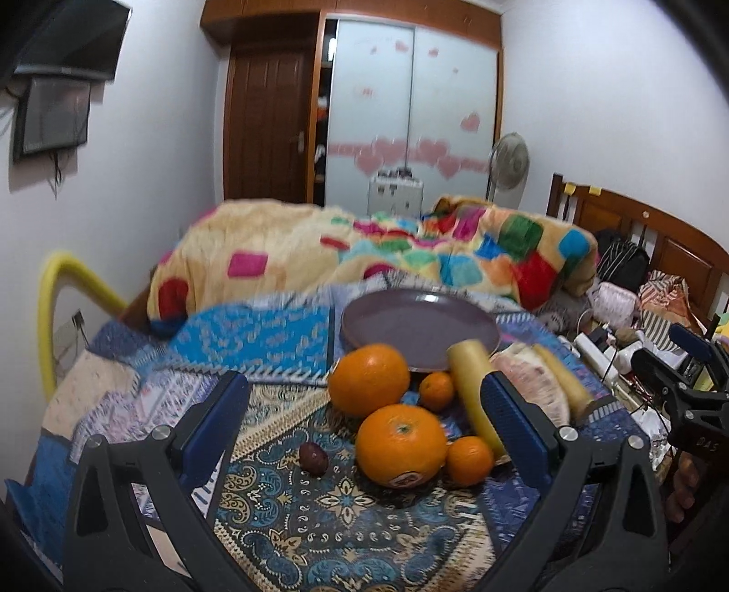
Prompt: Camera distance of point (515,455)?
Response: Approx. 7.4 centimetres

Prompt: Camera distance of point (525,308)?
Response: Approx. 64.0 centimetres

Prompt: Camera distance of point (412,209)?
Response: Approx. 178.1 centimetres

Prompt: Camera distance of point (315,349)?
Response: Approx. 30.8 centimetres

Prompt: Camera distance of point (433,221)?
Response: Approx. 119.9 centimetres

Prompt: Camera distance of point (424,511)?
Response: Approx. 14.0 centimetres

